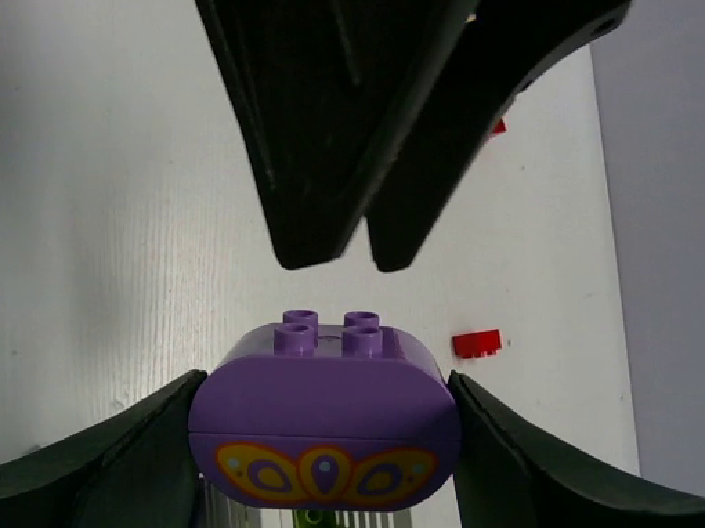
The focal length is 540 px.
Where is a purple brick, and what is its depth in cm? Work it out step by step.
Pixel: (324, 429)
Opposite edges: (191, 406), (458, 415)
Span in pixels = sqrt((458 - 191)**2 + (415 - 406)**2) = 267 px
Actual span ~ 5.9 cm
Distance from the camera = focal length * actual span / span in pixels = 540 * 5.9 / 267 = 11.9 cm
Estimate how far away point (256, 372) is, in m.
0.12
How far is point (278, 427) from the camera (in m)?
0.12
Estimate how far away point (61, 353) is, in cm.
33.8
